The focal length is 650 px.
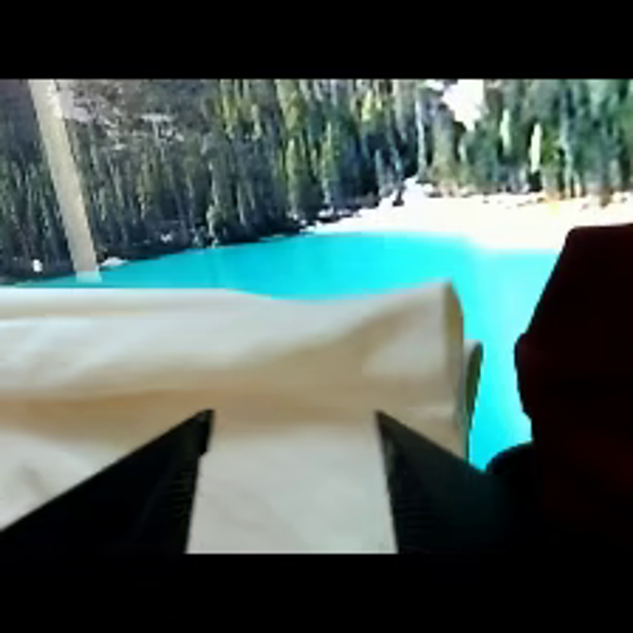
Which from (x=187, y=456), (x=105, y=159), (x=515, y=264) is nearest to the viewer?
(x=187, y=456)

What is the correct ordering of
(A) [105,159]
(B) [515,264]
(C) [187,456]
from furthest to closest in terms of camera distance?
(A) [105,159] > (B) [515,264] > (C) [187,456]

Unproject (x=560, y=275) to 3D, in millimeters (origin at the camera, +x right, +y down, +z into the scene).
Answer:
(60, -16, 137)

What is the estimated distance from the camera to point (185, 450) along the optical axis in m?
0.142

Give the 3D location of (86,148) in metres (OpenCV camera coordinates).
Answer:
(-0.083, -0.089, 0.285)

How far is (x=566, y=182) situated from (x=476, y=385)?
0.069 metres

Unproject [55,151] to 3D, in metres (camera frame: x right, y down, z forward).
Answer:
(-0.100, -0.090, 0.294)

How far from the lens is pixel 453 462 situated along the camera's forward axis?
132 millimetres

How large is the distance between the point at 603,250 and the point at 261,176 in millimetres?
144

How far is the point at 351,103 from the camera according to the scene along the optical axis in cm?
22.2

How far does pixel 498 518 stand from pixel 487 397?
112 millimetres

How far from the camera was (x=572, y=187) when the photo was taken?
19.1 centimetres

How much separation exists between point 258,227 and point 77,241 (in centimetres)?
9.8

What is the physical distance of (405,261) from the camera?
222mm

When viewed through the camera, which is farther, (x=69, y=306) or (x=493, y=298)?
(x=69, y=306)

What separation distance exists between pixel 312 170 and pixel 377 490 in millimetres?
117

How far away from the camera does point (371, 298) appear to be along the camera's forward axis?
0.755 ft

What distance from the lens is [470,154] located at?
20.5 cm

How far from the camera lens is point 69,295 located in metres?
0.305

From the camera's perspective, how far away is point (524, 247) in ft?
0.657

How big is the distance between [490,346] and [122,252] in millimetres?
163

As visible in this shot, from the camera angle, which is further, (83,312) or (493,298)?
(83,312)

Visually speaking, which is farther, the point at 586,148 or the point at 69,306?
the point at 69,306
